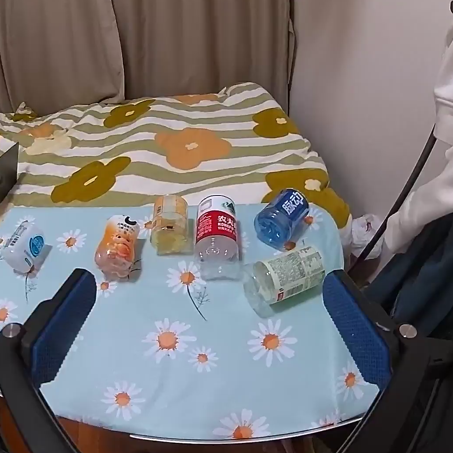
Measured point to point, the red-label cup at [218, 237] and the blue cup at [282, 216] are 0.107 meters apart.
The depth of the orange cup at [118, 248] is 0.371 meters.
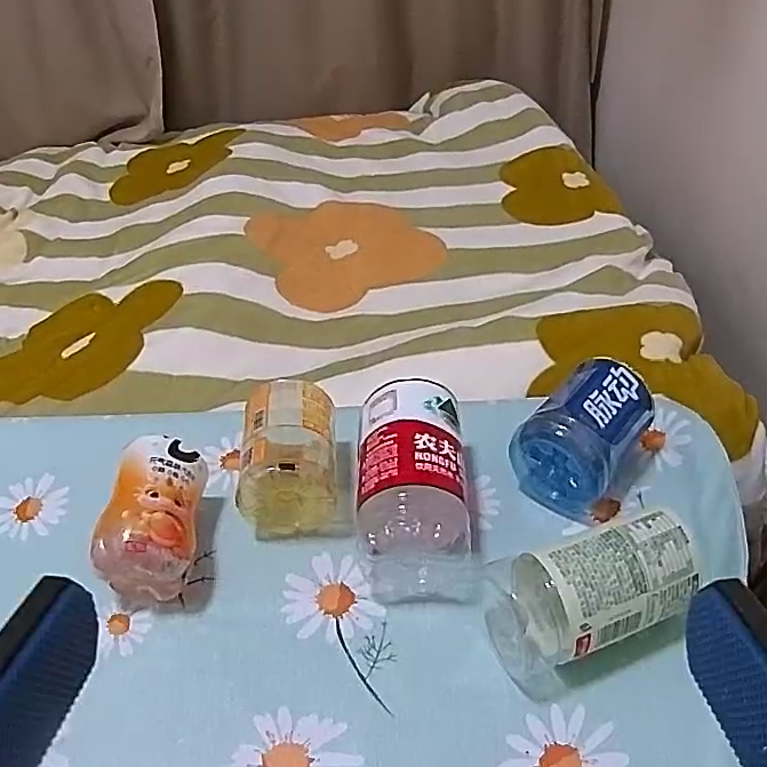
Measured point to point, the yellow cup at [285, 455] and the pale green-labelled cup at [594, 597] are 0.188 meters apart.
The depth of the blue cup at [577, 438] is 0.398 meters.
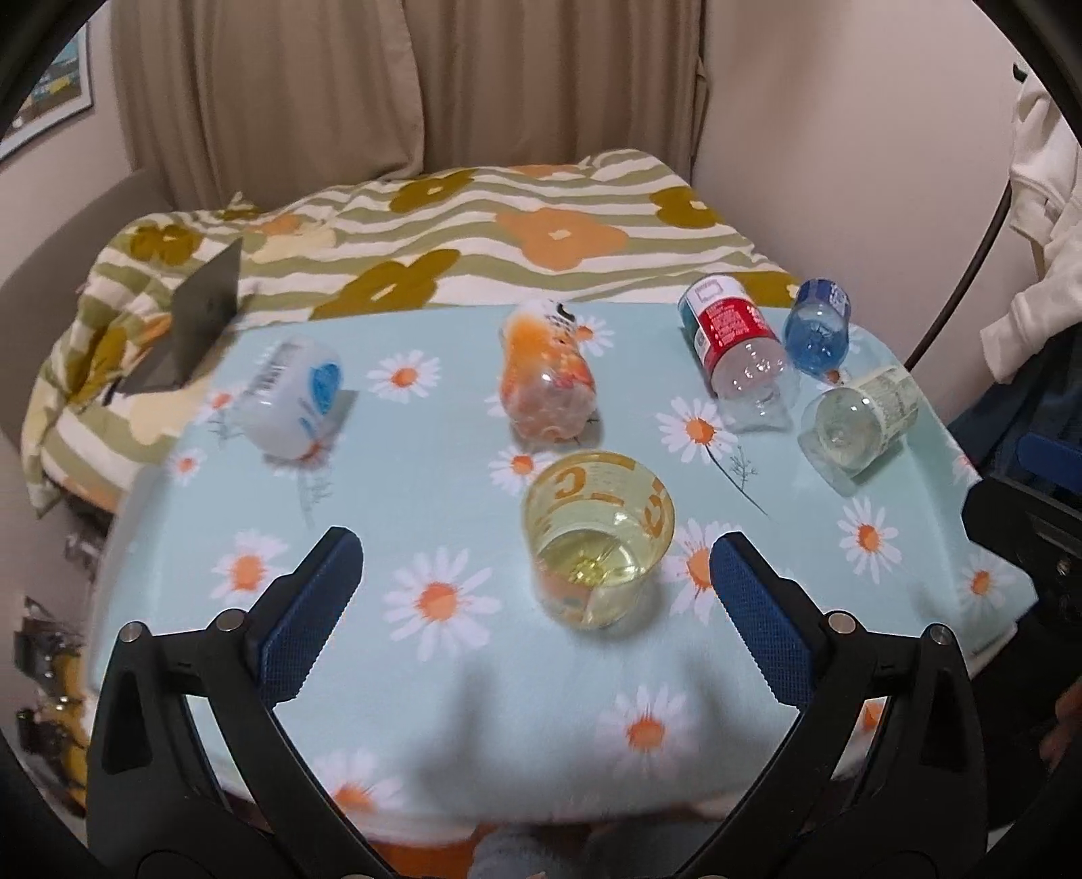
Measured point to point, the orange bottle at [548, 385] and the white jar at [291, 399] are 0.168 meters apart.
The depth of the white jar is 0.240 meters.
